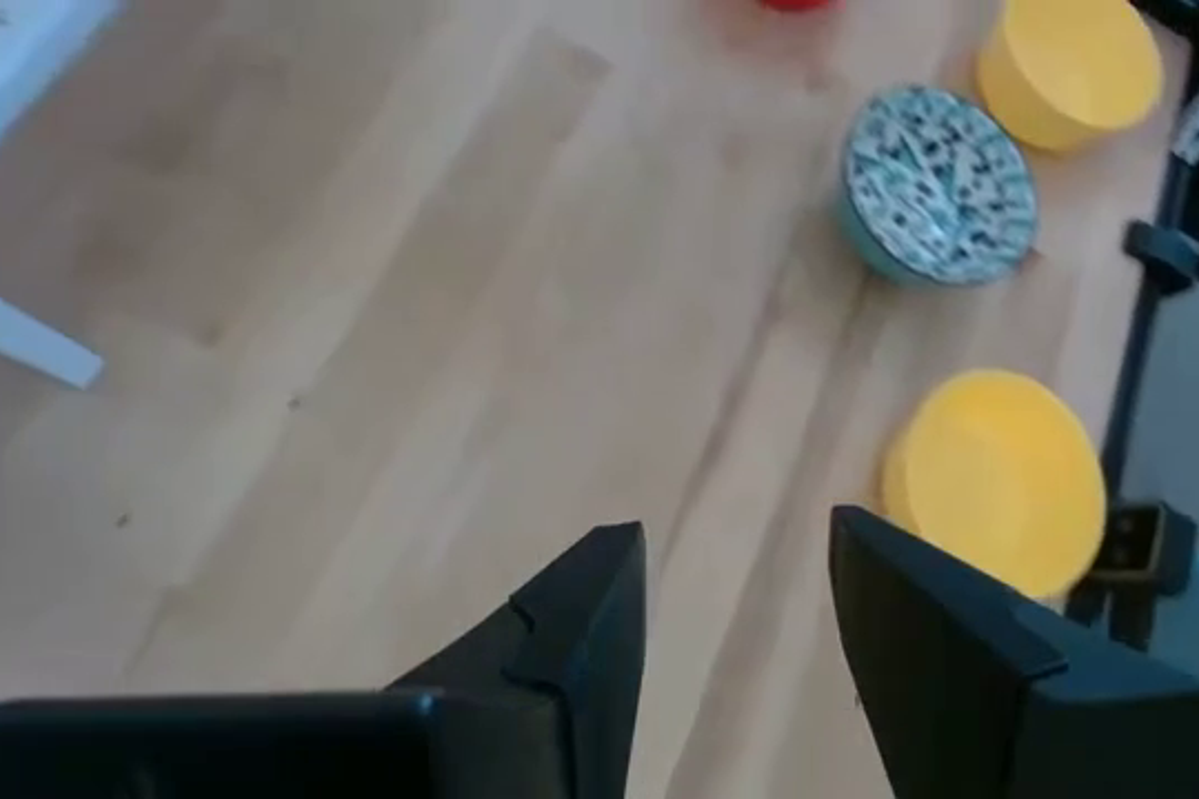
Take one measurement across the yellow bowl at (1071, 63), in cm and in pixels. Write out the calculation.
Physical size: about 12.1 cm
Edges: (978, 75), (1162, 75)
Size in pixels = 1162 - 978 = 184 px
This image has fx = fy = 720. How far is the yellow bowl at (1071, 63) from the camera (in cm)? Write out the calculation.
Depth = focal length * physical size / size in pixels = 720 * 12.1 / 184 = 47.3 cm
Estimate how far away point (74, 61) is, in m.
0.34
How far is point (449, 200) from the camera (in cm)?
37.3
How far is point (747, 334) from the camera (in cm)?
39.9
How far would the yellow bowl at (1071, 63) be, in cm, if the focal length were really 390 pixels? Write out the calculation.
Depth = focal length * physical size / size in pixels = 390 * 12.1 / 184 = 25.6 cm
